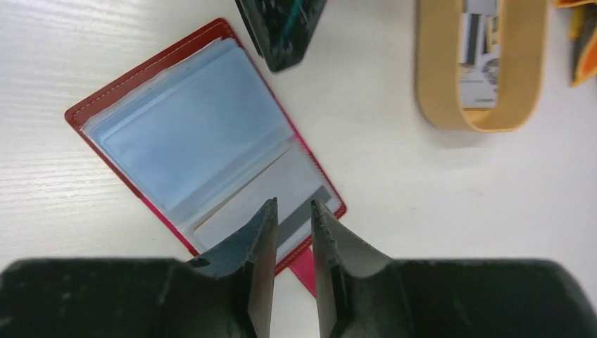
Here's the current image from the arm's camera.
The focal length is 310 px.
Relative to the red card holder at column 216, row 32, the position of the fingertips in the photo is lower.
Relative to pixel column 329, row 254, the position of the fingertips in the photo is higher.
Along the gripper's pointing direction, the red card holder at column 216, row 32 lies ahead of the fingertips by 9.7 centimetres.
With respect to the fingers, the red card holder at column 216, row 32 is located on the left.
